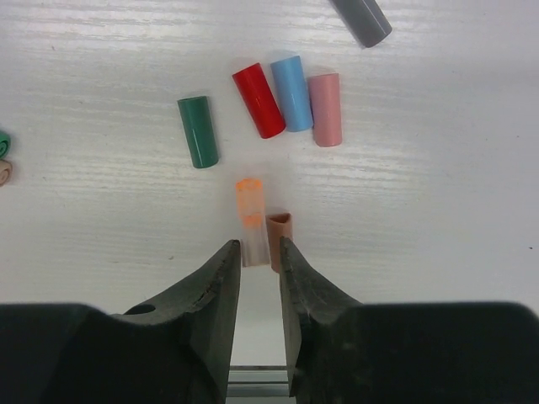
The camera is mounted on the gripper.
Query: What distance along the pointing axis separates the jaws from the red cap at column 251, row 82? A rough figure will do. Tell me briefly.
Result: Approximately 0.05 meters.
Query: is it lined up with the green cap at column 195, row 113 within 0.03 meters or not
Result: No
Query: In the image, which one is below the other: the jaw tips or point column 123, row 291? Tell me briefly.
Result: Point column 123, row 291 appears below the jaw tips in the image.
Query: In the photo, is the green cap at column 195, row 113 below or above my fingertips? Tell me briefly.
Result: The green cap at column 195, row 113 appears above the fingertips in the photo.
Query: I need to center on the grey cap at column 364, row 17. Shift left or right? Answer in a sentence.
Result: I'm going with right.
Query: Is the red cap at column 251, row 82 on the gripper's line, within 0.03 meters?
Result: No
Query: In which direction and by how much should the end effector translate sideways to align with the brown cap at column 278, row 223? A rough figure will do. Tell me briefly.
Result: Should be 0.01 meters right.
